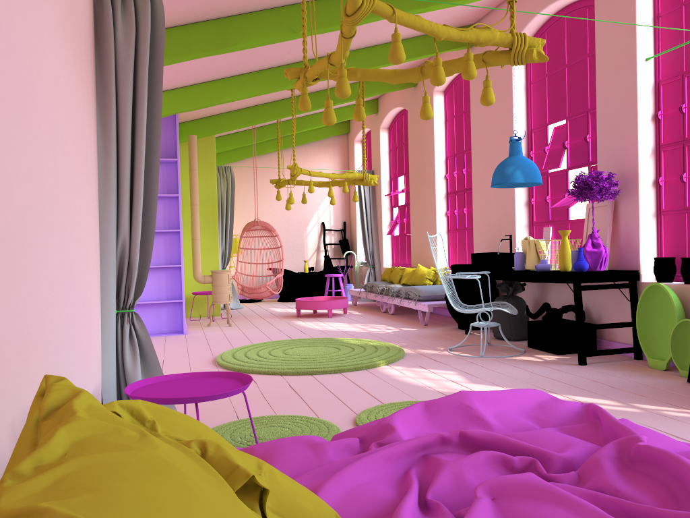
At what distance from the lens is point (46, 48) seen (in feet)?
6.80

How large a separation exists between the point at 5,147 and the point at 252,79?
6235 mm

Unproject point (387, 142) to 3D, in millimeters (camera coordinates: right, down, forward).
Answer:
(869, -2501, 12137)

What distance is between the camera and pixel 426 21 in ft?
11.9

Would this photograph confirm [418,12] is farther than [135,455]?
Yes

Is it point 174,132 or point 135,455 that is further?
point 174,132

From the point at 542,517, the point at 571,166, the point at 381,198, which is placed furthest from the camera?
the point at 381,198

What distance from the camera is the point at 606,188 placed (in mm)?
5510

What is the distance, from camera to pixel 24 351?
1.62 m

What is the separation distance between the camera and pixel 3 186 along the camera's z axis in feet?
4.85

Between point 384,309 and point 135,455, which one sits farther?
point 384,309

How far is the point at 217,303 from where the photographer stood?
8779 mm

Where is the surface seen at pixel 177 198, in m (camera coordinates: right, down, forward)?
(-2.29, -0.92, 8.17)

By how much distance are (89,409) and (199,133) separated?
28.1 feet

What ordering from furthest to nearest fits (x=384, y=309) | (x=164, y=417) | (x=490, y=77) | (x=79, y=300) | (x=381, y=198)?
(x=381, y=198)
(x=384, y=309)
(x=490, y=77)
(x=79, y=300)
(x=164, y=417)

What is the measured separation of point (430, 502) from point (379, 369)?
12.1 feet

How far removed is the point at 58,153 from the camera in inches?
87.2

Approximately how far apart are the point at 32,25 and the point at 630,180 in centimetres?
515

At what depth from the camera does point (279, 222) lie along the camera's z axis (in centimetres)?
1382

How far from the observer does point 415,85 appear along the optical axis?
1025 centimetres

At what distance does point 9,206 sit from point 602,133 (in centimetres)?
563

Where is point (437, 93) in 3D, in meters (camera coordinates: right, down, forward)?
(1.49, -2.77, 9.61)

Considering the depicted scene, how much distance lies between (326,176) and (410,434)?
7.31 metres
